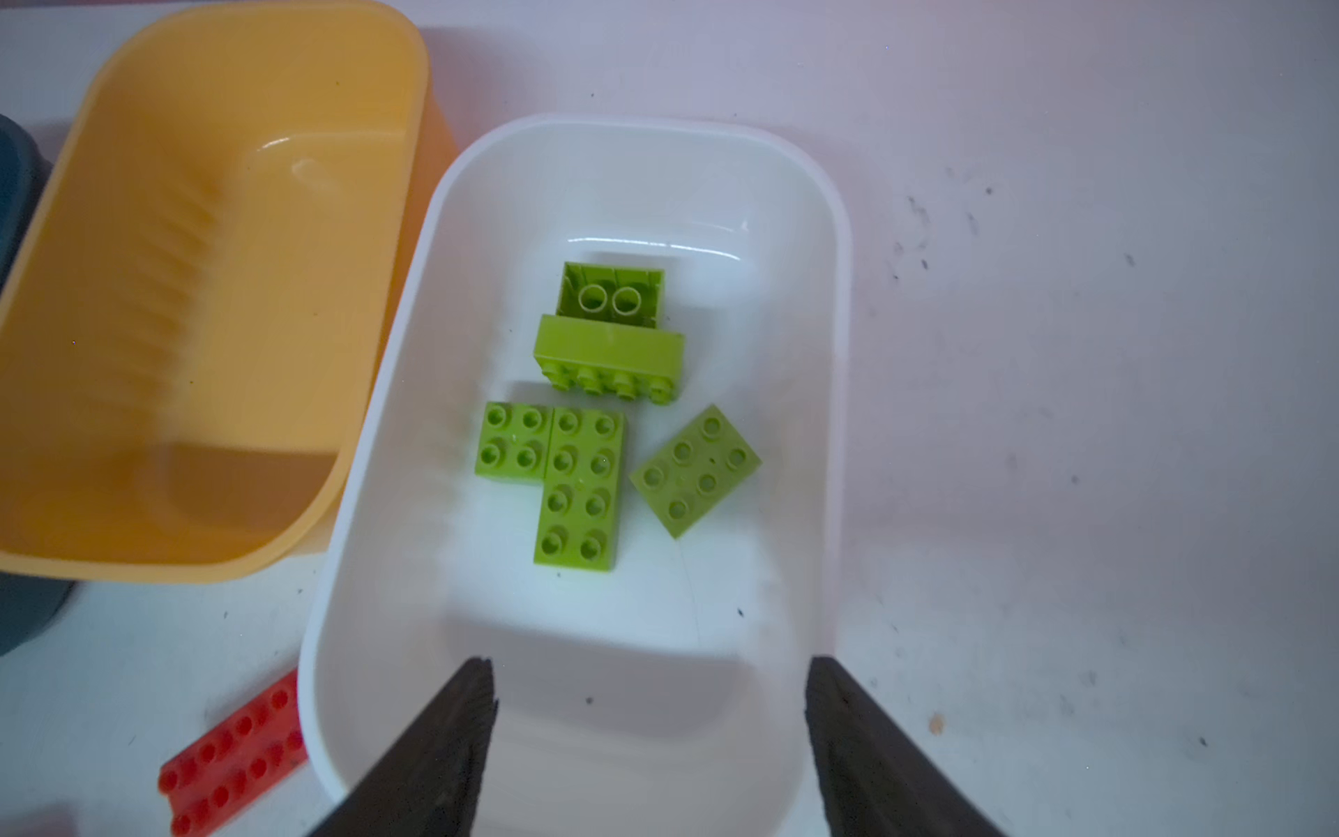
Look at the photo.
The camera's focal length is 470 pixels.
What horizontal direction, left or right, takes the green lego at (704, 463) to the studs-up red lego at (216, 777) in this picture?
(A) right
(B) left
Answer: (B) left
Please say whether the lime green brick at (616, 358) appears left or right of the studs-up red lego at (216, 777) in the photo.
(A) left
(B) right
Answer: (B) right
choose one, left or right: which side of the studs-up red lego at (216, 777) is the white tray at (653, 660) on in the picture?
(A) right
(B) left
Answer: (A) right
To get to the lime green brick at (616, 358), does the white tray at (653, 660) need to travel up or down in the frame?
(A) up
(B) down
Answer: (A) up
In the image, to move the lime green brick at (616, 358) to the studs-up red lego at (216, 777), is the direction down or up?
(A) down
(B) up
Answer: (A) down
Does the width of the green lego at (704, 463) fall short of 2cm?
(A) No
(B) Yes
Answer: (A) No
